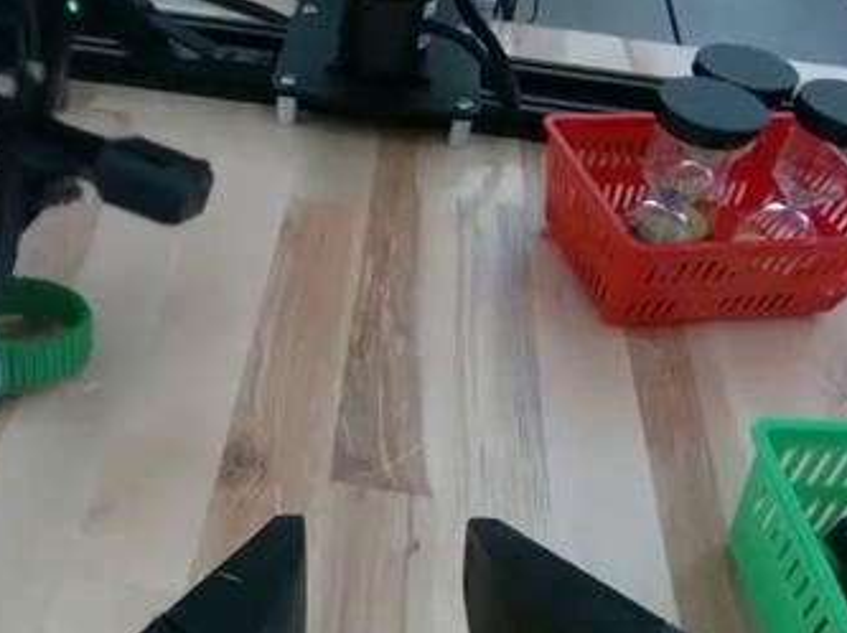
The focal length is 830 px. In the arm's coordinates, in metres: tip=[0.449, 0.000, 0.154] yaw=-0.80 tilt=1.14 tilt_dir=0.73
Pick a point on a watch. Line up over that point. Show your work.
Watch: pixel (13, 344)
Spot straight below the gripper: below the image
Error right in the image ≈ -0.116 m
Error up in the image ≈ 0.182 m
Image right, in the arm's axes = (cos(yaw), sin(yaw)) = (cos(-0.80), sin(-0.80)) = (0.697, -0.717)
Image up, in the arm's axes = (-sin(yaw), cos(yaw)) = (0.717, 0.697)
Move = error right × image right + error up × image up = -0.116 × (0.697, -0.717) + 0.182 × (0.717, 0.697) = (0.050, 0.210) m
Goal = tip + move = (0.449, 0.000) + (0.050, 0.210) = (0.499, 0.210) m
Length of the move = √(0.050² + 0.210²) = 0.216 m
Lined up before moving (within 0.02 m)? 0.216 ≥ 0.02, so no
